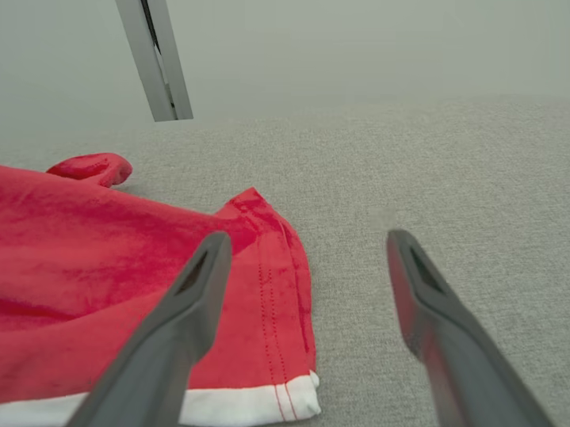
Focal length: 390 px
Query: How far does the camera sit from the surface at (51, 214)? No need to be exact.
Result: Somewhere near 0.22m.
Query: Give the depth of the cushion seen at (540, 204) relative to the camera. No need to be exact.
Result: It's about 0.26m away.
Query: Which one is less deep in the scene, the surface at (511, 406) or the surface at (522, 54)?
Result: Should be the surface at (511, 406).
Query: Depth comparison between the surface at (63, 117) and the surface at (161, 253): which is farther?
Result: The surface at (63, 117) is the more distant one.
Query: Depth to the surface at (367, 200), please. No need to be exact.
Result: Close to 0.27m.
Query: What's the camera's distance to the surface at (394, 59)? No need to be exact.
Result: It's roughly 0.69m from the lens.
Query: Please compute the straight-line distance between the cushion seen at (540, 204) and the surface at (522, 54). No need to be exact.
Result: Approximately 0.57m.
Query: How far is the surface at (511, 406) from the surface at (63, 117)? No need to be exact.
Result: Roughly 0.85m in a straight line.
